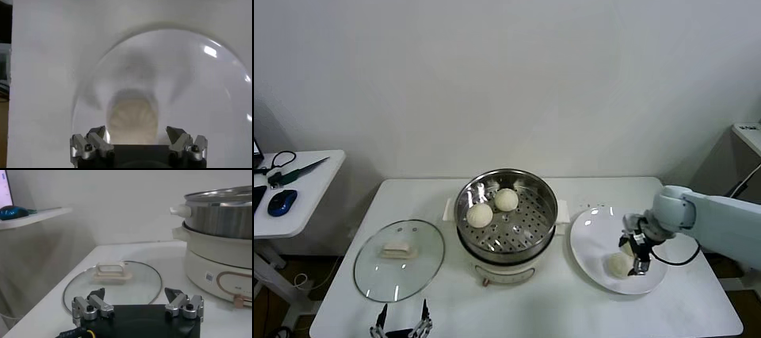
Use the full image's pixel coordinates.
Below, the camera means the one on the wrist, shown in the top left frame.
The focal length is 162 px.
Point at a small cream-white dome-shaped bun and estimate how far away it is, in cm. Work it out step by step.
Position in the image: (133, 117)
Opposite edges: (108, 120), (157, 120)
Size in pixels = 157 − 108 = 49 px
Real size ≈ 8.3 cm
Depth = focal length × real size / size in pixels = 162 × 8.3 / 49 = 27.4 cm
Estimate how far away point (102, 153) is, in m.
0.146
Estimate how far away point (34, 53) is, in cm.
26.2
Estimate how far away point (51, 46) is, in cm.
26.4
